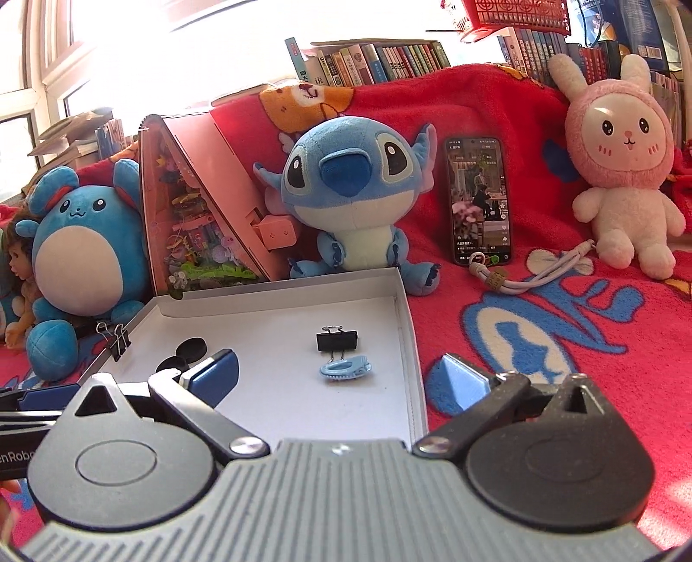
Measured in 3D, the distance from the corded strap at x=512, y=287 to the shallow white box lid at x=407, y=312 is 12.6 cm.
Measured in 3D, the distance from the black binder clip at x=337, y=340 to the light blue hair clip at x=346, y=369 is 3.7 cm.
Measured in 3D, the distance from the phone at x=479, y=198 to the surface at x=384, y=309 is 19.1 cm.
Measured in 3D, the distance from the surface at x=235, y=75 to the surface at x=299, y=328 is 54.3 cm.
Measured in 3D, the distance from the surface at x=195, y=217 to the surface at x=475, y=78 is 38.9 cm.
